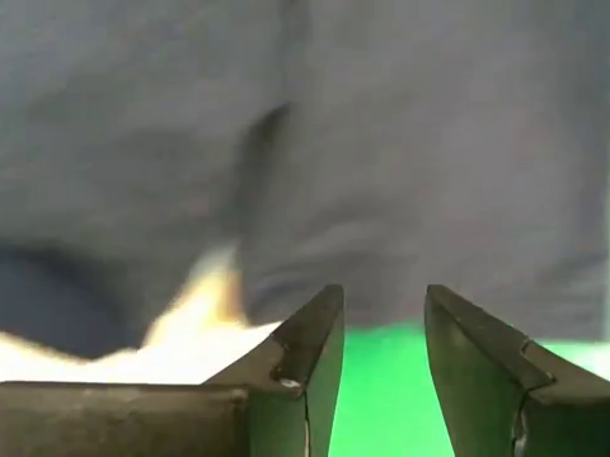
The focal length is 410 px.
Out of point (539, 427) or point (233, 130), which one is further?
point (233, 130)

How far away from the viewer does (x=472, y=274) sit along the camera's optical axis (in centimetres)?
16.9

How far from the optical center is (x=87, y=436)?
0.038m

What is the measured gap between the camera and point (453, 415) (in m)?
0.081

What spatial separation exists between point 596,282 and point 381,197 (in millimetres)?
102

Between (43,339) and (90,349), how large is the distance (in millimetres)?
18

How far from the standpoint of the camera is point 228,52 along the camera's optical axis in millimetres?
177

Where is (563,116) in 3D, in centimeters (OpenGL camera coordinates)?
(12.0, 5.2, -18.2)

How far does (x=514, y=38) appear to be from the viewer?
188 mm

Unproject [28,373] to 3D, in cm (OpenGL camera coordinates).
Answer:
(-10.0, -5.3, -15.5)

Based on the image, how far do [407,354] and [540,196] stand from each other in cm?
9.2

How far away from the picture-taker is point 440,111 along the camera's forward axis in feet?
0.590

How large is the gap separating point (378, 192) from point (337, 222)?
0.072 feet

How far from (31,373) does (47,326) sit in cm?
1.7

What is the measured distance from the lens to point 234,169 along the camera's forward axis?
0.558 feet

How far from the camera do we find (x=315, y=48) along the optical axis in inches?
7.10

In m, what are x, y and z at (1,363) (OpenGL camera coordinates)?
(-0.110, -0.049, -0.156)

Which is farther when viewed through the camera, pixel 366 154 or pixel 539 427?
pixel 366 154

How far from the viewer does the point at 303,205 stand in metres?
0.167

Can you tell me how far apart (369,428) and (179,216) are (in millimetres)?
112
